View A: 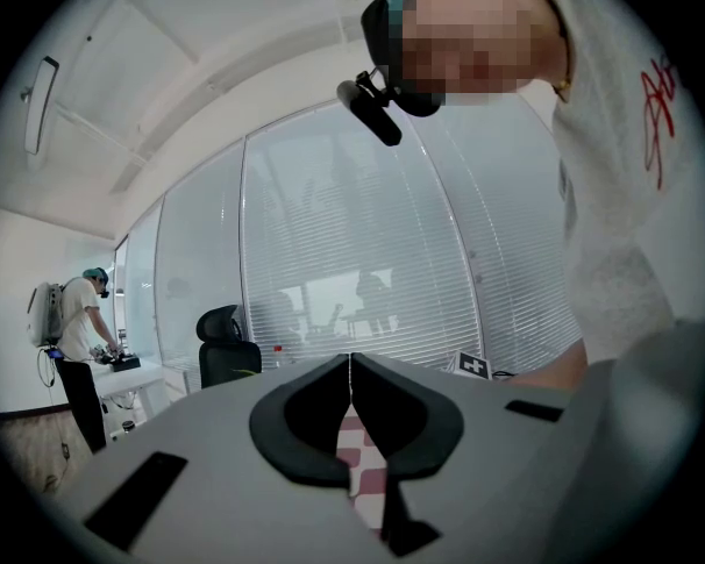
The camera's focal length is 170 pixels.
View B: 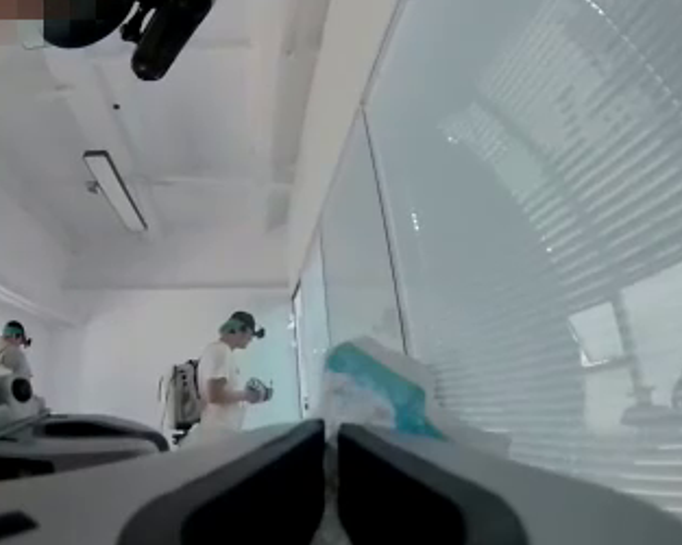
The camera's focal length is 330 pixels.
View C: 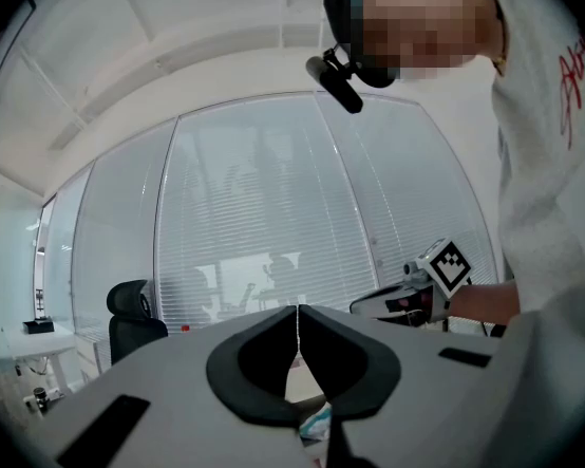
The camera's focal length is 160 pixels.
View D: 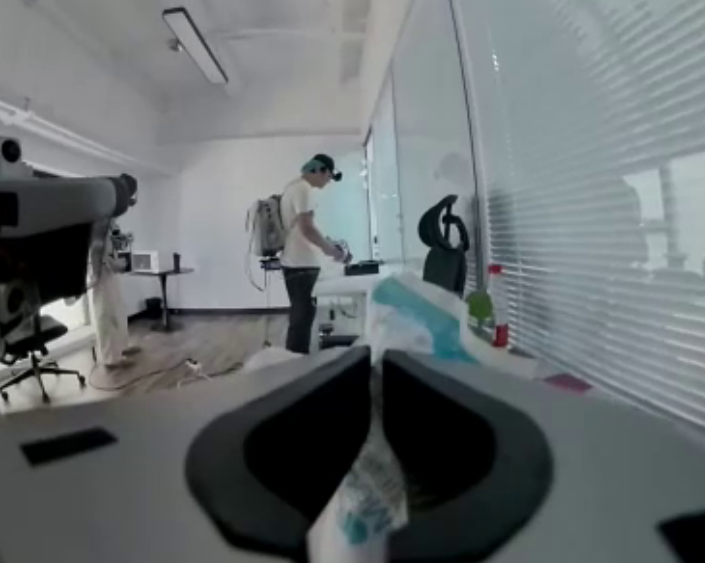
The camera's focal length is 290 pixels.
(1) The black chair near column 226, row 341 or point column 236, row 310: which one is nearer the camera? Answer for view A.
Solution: The black chair near column 226, row 341
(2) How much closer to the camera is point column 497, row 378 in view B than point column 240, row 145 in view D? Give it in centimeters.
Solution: 302.5 cm
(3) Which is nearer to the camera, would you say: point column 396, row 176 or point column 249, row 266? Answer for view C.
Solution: Point column 249, row 266
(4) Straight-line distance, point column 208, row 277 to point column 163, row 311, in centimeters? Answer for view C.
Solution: 32.5 cm
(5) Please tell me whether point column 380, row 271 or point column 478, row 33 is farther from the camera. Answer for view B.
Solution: Point column 380, row 271
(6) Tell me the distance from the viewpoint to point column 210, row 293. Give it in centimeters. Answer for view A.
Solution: 88.1 cm
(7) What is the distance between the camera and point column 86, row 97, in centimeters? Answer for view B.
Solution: 203.5 cm
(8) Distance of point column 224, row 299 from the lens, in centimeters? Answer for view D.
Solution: 398.3 cm
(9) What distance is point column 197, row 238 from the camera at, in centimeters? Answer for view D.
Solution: 382.7 cm
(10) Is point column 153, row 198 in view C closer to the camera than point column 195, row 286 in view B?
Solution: Yep
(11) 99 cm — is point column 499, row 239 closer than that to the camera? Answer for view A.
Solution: Yep
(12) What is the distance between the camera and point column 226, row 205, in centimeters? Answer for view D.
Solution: 379.6 cm
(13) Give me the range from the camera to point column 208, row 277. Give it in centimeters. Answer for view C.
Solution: 68.9 cm
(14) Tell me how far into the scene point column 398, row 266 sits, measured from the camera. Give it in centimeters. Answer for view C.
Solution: 69.8 cm
